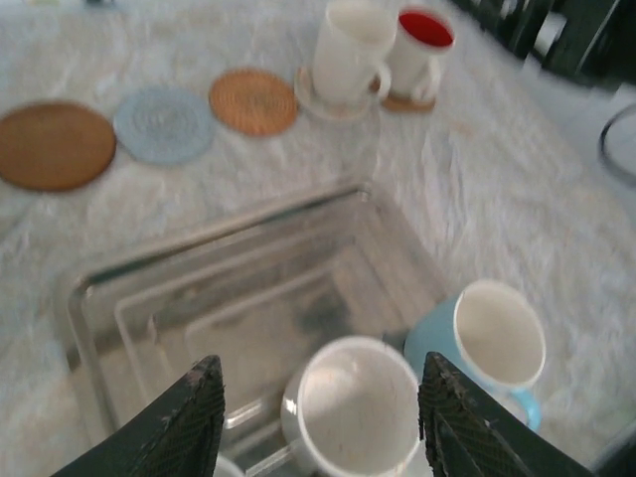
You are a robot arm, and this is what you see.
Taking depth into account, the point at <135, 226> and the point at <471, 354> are 33.8 centimetres apart.
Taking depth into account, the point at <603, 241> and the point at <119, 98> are 63.7 centimetres apart.
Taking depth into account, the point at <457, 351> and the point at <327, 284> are 14.8 centimetres apart.
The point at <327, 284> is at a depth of 39.4 centimetres.
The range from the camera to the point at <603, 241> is 52.3 centimetres.
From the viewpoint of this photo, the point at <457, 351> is 28.5 centimetres away.
